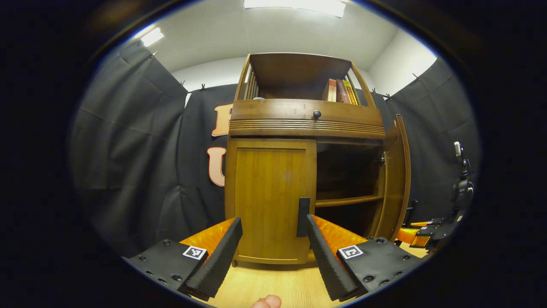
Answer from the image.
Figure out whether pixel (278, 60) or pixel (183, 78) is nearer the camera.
pixel (278, 60)
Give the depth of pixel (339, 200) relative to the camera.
39.8 cm
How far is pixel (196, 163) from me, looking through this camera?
100.4 cm
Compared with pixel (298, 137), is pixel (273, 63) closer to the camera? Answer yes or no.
no
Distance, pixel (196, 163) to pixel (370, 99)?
123.8 cm
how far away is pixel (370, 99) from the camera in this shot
42.3 cm
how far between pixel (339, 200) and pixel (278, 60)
84.1 cm
